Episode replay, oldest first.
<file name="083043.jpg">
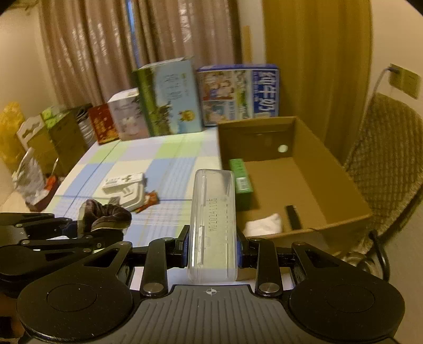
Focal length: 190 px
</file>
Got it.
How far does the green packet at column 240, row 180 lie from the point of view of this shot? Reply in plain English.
Measured from the camera, the green packet at column 240, row 180 is 16.1 inches away.

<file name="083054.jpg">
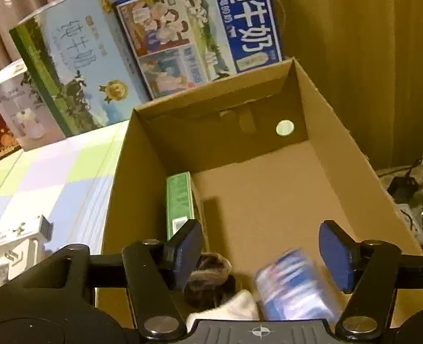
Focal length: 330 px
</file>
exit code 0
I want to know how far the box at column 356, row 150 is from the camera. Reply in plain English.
The image puts the box at column 356, row 150 at a depth of 9.7 inches.

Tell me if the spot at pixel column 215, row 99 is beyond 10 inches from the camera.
yep

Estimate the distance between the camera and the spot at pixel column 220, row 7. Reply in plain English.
In this image, the depth of the spot at pixel column 220, row 7 is roughly 20.9 inches.

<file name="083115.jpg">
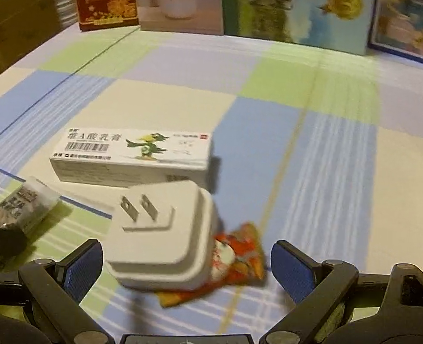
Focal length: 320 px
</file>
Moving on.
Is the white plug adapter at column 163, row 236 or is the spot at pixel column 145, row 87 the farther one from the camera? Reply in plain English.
When the white plug adapter at column 163, row 236 and the spot at pixel column 145, row 87 are compared by camera distance, the farther is the spot at pixel column 145, row 87.

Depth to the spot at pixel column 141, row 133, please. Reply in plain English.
Along the camera's viewing axis, the spot at pixel column 141, row 133 is 9.8 inches out.

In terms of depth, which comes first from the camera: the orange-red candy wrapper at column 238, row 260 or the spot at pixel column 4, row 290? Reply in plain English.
In the depth comparison of the orange-red candy wrapper at column 238, row 260 and the spot at pixel column 4, row 290, the closer one is the spot at pixel column 4, row 290.

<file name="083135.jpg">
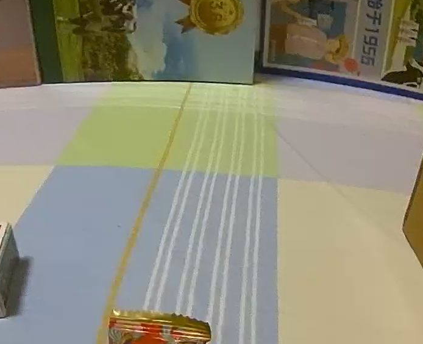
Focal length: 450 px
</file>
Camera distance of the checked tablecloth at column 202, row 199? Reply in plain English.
Seen from the camera, the checked tablecloth at column 202, row 199 lies at a depth of 10.6 inches.

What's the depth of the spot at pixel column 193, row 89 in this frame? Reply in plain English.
The depth of the spot at pixel column 193, row 89 is 16.1 inches.

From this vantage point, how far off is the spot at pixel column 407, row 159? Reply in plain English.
The distance from the camera to the spot at pixel column 407, row 159 is 13.1 inches.

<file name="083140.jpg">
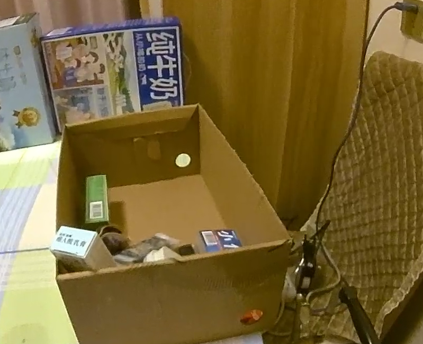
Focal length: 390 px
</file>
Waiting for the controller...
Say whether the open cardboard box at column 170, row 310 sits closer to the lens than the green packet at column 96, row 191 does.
yep

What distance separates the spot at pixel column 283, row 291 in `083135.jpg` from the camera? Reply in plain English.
The spot at pixel column 283, row 291 in `083135.jpg` appears at a camera distance of 8.3 inches.

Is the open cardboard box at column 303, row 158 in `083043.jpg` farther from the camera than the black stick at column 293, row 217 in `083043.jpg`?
yep

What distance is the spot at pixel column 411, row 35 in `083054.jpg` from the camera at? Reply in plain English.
Measured from the camera, the spot at pixel column 411, row 35 in `083054.jpg` is 25.0 inches away.

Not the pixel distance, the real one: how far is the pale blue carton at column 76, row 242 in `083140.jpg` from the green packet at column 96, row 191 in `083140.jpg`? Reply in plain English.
The distance from the pale blue carton at column 76, row 242 in `083140.jpg` to the green packet at column 96, row 191 in `083140.jpg` is 9.3 inches.

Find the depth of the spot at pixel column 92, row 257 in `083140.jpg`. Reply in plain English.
Seen from the camera, the spot at pixel column 92, row 257 in `083140.jpg` lies at a depth of 12.2 inches.

